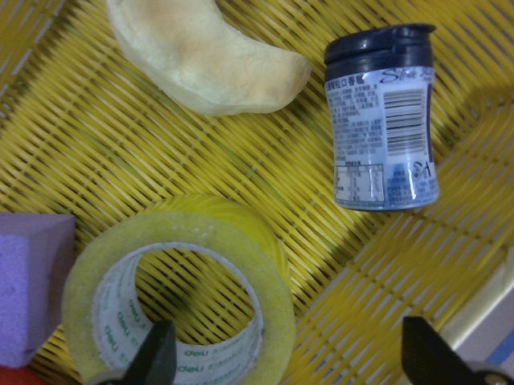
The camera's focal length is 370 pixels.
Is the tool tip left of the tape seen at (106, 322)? no
